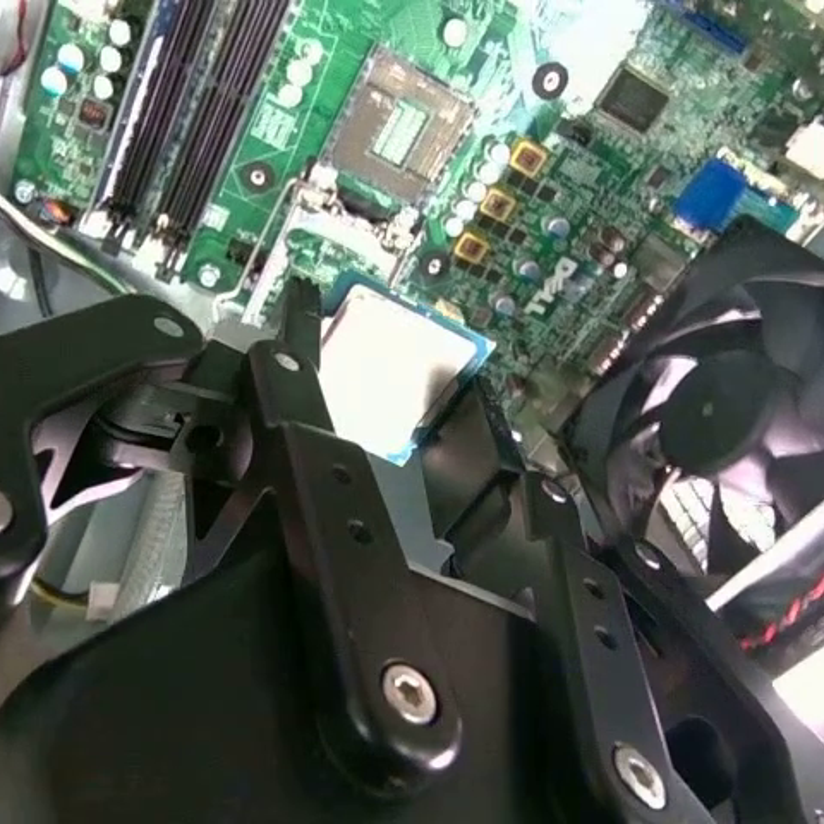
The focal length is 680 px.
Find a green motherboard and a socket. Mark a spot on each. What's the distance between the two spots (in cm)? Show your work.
Green motherboard: at (591, 191), depth ≈ 25.1 cm
Socket: at (414, 115), depth ≈ 23.3 cm
Gap in the image plane ≈ 7.1 cm
Depth gap = 25.1 - 23.3 = 1.8 cm
Total distance = √(gap in the image plane² + depth gap²) = √(7.1² + 1.8²) = 7.3 cm
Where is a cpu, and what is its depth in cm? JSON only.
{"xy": [405, 364], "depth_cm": 14.7}
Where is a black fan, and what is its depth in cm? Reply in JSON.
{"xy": [728, 414], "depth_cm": 18.1}
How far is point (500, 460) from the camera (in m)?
0.126
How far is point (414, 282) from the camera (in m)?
0.270
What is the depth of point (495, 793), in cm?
6.5
